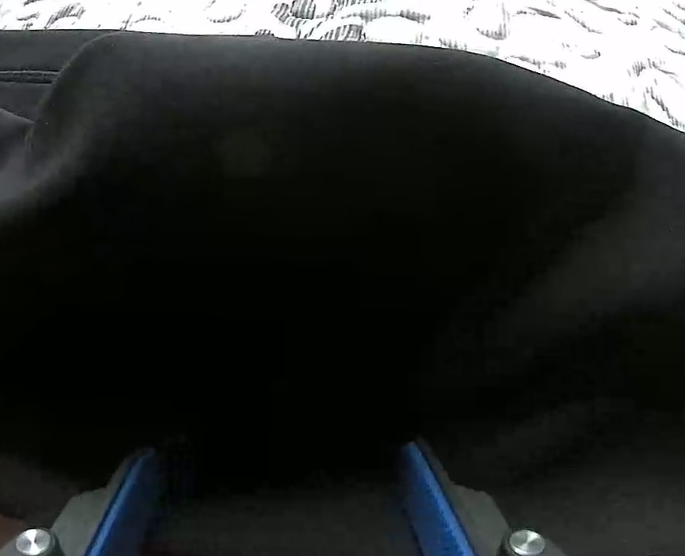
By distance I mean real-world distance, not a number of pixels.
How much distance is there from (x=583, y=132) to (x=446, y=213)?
0.144 feet

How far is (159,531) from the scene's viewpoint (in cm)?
10.5

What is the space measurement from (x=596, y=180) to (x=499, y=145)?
0.029 m

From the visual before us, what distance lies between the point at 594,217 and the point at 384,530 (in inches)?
3.73

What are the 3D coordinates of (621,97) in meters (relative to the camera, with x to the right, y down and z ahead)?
(0.108, -0.071, 0.153)

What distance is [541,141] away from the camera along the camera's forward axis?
0.350 ft

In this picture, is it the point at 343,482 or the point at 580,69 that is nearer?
the point at 343,482

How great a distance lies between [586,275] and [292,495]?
0.093m

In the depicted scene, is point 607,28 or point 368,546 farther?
point 607,28

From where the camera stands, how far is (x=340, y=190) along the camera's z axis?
0.104 meters

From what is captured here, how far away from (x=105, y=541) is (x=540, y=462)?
0.103m

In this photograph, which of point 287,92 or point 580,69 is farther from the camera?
point 580,69

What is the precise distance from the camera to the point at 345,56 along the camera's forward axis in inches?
4.02

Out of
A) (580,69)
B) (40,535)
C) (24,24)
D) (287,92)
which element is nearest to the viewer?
(40,535)

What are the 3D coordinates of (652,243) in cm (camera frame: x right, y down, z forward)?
(8.1, -1.1, 10.6)

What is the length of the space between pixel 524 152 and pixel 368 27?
3.84 inches

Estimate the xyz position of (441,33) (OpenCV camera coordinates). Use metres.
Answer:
(0.040, -0.095, 0.167)

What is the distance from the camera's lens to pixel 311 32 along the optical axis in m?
0.171

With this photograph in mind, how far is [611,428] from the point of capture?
11.1cm

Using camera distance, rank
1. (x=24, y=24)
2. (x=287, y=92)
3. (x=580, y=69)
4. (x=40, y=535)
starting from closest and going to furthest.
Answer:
(x=40, y=535) < (x=287, y=92) < (x=580, y=69) < (x=24, y=24)

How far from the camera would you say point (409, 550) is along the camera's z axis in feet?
0.344

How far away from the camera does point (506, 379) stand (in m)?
0.114

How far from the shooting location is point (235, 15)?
179mm
